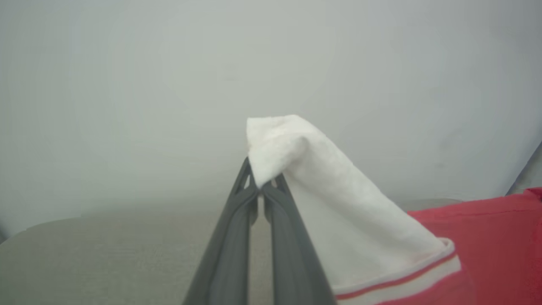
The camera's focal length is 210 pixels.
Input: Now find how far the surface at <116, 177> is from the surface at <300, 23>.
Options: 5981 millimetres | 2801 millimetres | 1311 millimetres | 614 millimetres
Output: 614 millimetres
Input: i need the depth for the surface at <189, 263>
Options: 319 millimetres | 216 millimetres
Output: 319 millimetres
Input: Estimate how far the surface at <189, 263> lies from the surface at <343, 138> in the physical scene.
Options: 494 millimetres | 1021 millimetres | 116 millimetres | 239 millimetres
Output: 494 millimetres
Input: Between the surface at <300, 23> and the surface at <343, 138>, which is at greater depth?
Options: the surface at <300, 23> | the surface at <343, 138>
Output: the surface at <343, 138>
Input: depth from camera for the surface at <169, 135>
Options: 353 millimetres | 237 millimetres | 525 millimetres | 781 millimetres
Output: 525 millimetres
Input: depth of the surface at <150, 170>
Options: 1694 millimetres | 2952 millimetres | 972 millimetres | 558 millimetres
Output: 558 millimetres
